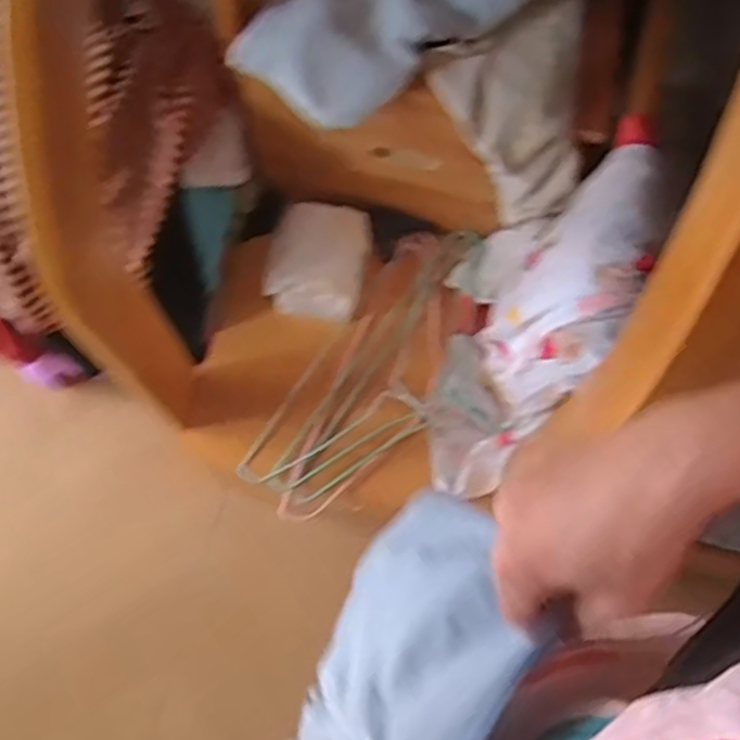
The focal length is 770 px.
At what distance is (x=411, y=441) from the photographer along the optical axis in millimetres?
970

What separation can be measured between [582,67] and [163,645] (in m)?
1.058

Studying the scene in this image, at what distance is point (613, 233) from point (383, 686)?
45.1 centimetres

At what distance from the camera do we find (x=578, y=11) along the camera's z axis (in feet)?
2.622

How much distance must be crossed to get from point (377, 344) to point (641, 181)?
15.47 inches

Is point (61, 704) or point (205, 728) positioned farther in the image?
point (61, 704)

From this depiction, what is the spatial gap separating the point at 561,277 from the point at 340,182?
0.381 m

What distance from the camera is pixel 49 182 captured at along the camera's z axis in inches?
20.04

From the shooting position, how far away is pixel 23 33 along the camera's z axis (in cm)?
45.8

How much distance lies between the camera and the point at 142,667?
4.143ft

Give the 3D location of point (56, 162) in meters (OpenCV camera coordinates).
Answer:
(-0.205, -0.136, 0.508)

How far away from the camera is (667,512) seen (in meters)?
0.288

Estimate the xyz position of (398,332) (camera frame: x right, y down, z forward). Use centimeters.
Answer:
(3.7, -4.8, 98.7)

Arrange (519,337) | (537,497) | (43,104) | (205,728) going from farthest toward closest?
(205,728)
(519,337)
(43,104)
(537,497)

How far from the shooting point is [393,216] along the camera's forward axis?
1.049 m

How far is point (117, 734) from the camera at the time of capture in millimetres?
1212

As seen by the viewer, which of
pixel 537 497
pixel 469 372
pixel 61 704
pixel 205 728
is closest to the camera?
pixel 537 497

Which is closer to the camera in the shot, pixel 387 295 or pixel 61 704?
pixel 387 295

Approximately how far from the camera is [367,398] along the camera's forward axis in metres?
0.968

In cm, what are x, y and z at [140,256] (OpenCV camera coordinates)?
(-25.2, -12.5, 85.0)

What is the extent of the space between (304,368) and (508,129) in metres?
0.387

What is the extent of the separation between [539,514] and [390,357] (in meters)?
0.664

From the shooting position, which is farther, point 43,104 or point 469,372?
point 469,372
